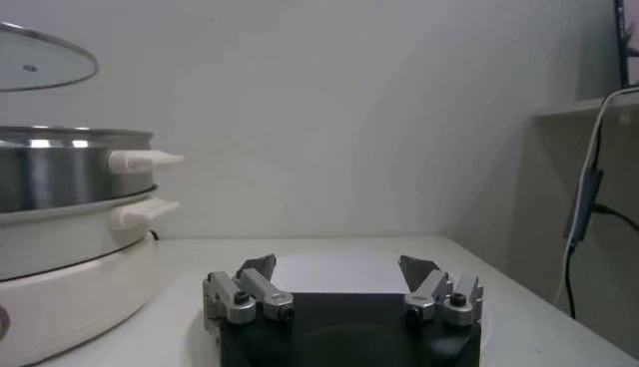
The steamer at pixel (60, 170) is how far from the camera in cm?
29.6

Pixel (458, 75) is how far from the camera in cm?
70.7

Pixel (391, 146) is how far from the camera in cm?
71.5

Pixel (179, 33) is how far from the camera in cm?
65.4

Pixel (585, 285) is how far from the camera in cm?
77.7

Pixel (389, 247) is how far from the camera in cm?
65.7

Report the point-to-point distance between the steamer at pixel (60, 170) and pixel (585, 285). Report lengths in cm.
102.6

How far from the camera would you say pixel (608, 158) is in cm?
72.6

